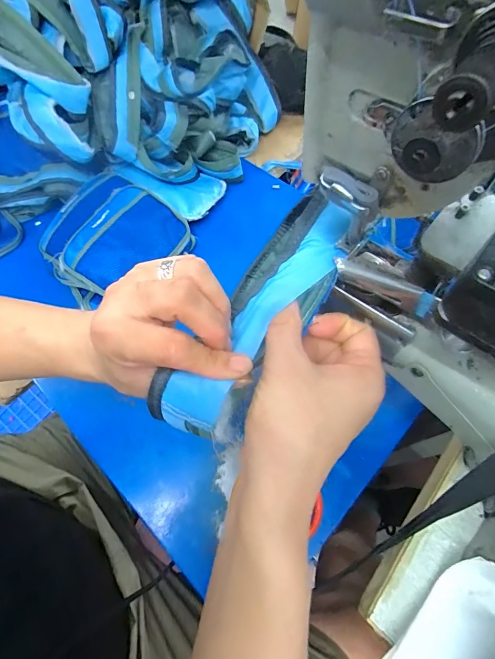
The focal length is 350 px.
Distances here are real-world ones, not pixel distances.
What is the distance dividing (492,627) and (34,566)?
37.8 centimetres

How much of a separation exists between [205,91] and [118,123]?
0.525ft

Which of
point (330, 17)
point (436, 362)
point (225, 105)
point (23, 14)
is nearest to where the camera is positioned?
point (330, 17)

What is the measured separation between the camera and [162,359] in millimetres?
187

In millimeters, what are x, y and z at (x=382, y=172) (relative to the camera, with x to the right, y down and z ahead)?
(64, -74, 163)

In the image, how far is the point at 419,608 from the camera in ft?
0.999

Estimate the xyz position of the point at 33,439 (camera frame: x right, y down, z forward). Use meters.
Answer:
(-0.318, 0.165, 0.517)

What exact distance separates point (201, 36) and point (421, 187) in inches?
30.19

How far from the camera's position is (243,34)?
28.38 inches

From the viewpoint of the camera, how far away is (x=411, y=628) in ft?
1.001

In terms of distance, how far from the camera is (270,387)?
19.9 centimetres

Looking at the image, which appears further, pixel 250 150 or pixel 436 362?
pixel 250 150

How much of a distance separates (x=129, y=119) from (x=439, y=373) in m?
0.649

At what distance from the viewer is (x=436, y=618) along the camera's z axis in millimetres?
302

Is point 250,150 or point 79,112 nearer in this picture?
point 79,112

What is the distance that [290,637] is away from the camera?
169 mm

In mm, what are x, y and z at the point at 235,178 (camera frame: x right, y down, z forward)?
(-23, -292, 670)

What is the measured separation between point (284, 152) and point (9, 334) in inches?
26.30

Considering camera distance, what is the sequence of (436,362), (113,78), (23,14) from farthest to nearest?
(113,78)
(23,14)
(436,362)

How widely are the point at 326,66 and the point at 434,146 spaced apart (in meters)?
0.067

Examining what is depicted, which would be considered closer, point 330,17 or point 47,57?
point 330,17

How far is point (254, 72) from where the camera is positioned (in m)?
0.715

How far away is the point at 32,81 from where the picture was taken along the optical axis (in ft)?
1.711
